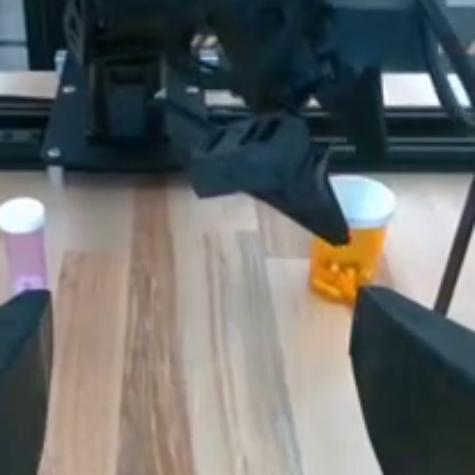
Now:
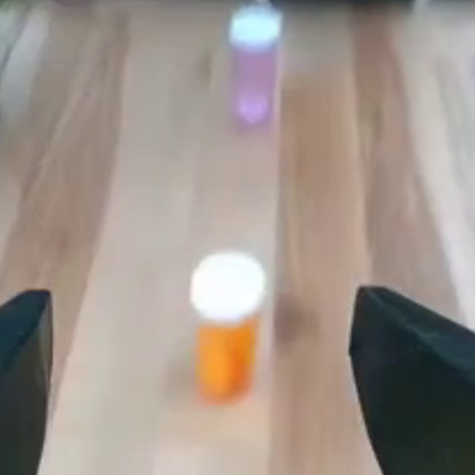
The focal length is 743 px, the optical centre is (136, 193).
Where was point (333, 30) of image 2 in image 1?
[116, 210]
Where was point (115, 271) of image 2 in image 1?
out of view
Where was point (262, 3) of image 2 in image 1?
[55, 184]
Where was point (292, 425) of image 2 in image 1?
out of view
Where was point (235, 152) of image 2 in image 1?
hidden
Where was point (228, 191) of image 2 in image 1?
out of view
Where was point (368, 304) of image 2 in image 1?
on the gripper
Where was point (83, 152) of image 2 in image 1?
out of view
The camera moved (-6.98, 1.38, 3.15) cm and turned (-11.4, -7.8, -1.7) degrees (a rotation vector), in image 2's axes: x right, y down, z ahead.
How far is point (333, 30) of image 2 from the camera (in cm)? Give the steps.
In image 1: (116, 210)
Lens distortion: small
With the camera's turn undone = (116, 210) rotated by (11.4, 7.8, 1.7) degrees = (220, 61)
Disparity in x = 220 - 333 = -113 px
Pixels from centre = 220 - 136 = 84 px
Depth = (focal length * move right - pixels from centre * move ahead) / disparity = (743 * (-6.98) - 84 * 3.15) / (-113) = (-5186.14 - 264.6) / (-113) = -5450.74 / (-113) = 48.2 cm
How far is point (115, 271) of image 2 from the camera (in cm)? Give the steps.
In image 1: out of view, so can't triangulate
Depth ≈ 35.8 cm
